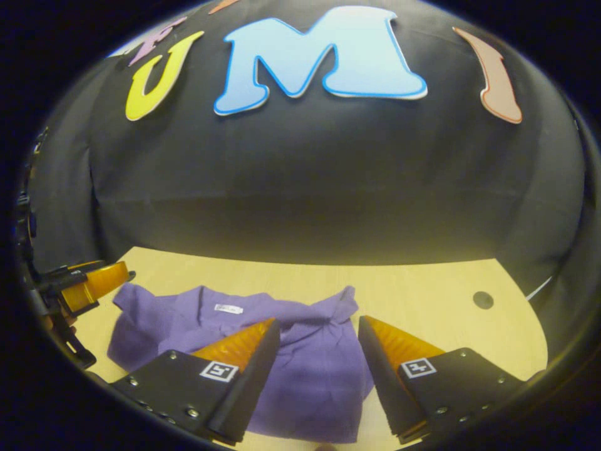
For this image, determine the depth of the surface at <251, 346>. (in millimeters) It's 96 mm away.
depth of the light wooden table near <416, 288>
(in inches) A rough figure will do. Somewhere near 13 in.
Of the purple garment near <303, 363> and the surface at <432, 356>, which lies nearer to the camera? The surface at <432, 356> is nearer the lens.
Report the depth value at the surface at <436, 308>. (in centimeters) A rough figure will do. Estimated at 26 cm.
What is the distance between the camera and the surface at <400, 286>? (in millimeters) Close to 331 mm.
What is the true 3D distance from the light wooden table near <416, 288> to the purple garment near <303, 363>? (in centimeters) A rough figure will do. Around 25 cm, point to point.
